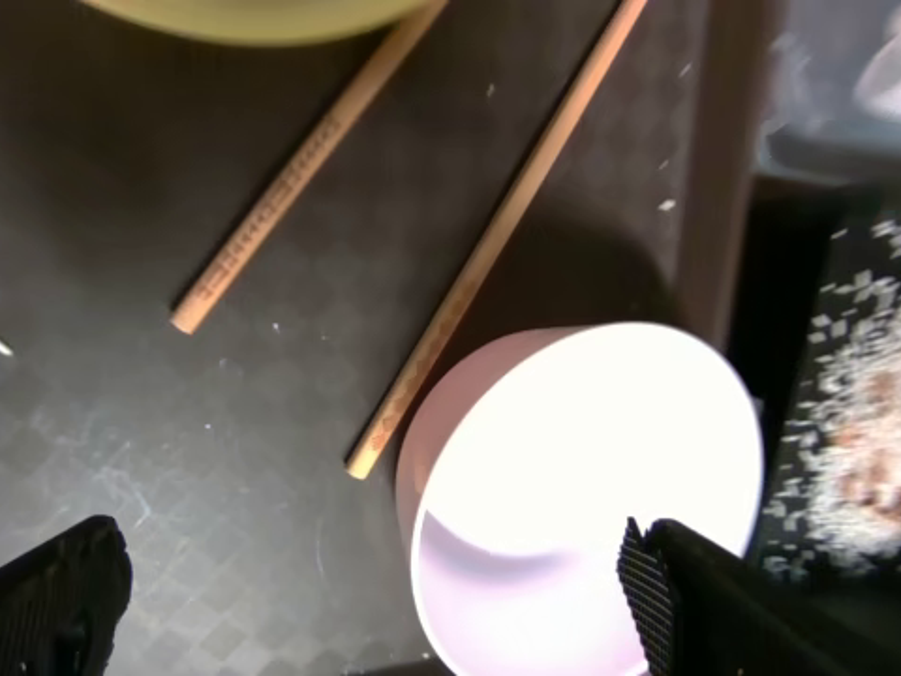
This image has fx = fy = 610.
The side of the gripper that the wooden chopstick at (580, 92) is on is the right.
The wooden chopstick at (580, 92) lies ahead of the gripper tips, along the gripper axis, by 14 centimetres.
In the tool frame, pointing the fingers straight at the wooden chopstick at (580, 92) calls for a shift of 7 centimetres right and 6 centimetres up.
